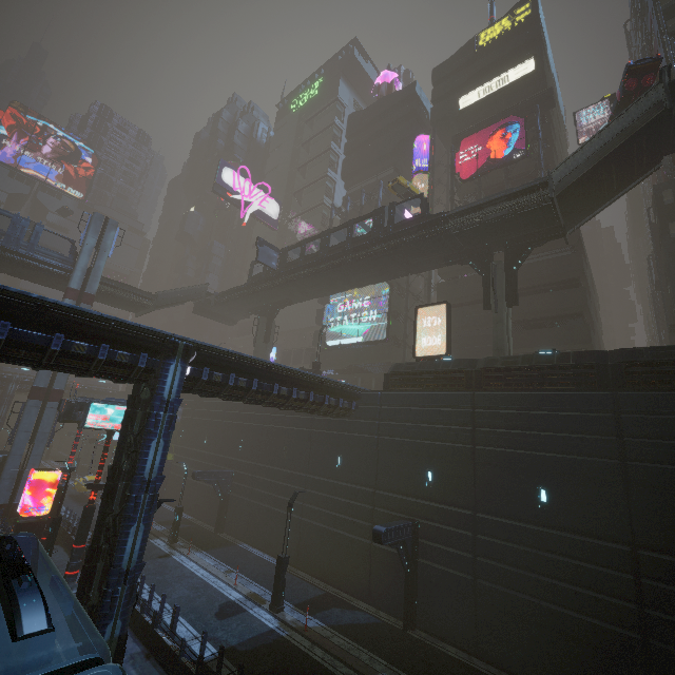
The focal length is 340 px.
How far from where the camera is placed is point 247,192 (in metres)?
61.6

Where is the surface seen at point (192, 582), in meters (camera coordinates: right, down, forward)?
(-8.29, 14.02, 19.30)

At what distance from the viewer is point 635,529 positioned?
1312cm

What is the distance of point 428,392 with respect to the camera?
20047 millimetres

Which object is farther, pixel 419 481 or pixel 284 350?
pixel 284 350

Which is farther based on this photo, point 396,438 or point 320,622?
point 396,438

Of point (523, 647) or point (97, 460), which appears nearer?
point (523, 647)

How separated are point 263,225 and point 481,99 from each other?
4630 centimetres

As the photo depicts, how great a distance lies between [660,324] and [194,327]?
74871 mm

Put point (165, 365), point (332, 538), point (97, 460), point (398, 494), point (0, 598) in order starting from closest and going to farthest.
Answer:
1. point (0, 598)
2. point (165, 365)
3. point (398, 494)
4. point (332, 538)
5. point (97, 460)

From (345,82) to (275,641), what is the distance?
275ft

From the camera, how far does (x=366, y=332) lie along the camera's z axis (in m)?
38.1

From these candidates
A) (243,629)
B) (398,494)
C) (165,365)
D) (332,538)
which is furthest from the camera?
(332,538)

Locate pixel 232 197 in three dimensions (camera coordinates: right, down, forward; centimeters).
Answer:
(-1854, -2469, 5962)

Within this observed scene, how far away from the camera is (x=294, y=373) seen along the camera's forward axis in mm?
19922

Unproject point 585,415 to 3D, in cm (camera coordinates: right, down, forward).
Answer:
(1098, 343, 1492)

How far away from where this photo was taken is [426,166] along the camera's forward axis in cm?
4731

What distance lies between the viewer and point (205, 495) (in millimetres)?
32125

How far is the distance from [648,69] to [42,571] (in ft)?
150

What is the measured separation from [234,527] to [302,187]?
57.8 m

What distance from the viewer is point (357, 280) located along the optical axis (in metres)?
32.1

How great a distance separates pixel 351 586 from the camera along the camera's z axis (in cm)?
2003

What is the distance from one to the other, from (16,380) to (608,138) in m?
67.7
